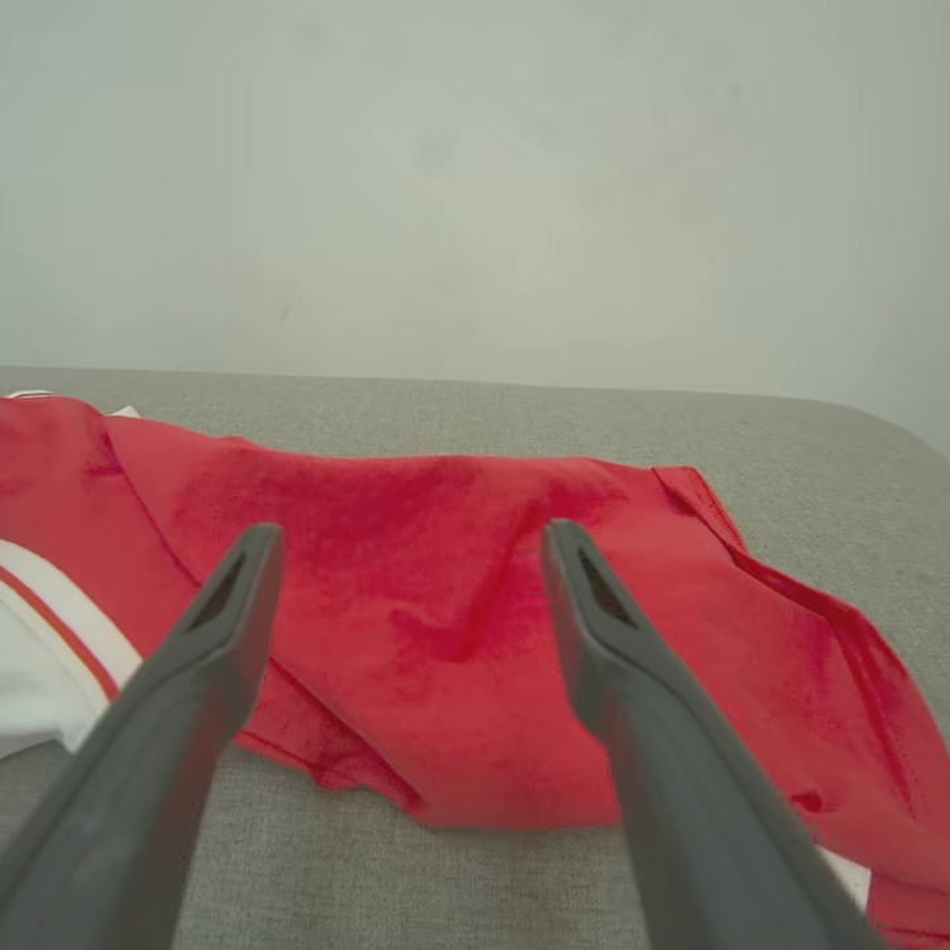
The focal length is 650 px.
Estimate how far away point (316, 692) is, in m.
0.189
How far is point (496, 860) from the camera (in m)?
0.187
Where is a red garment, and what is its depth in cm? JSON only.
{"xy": [412, 707], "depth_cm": 18.7}
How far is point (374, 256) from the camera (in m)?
0.616
